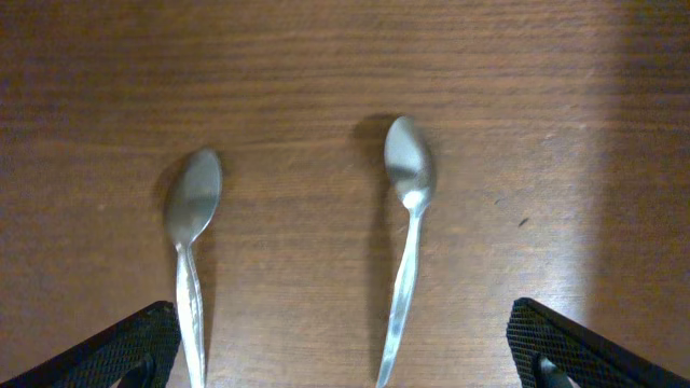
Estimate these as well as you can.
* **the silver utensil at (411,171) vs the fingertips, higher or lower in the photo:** higher
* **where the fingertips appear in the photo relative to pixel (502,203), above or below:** below
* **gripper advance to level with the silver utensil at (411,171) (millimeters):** 83
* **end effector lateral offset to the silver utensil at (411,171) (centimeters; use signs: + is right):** 3.1
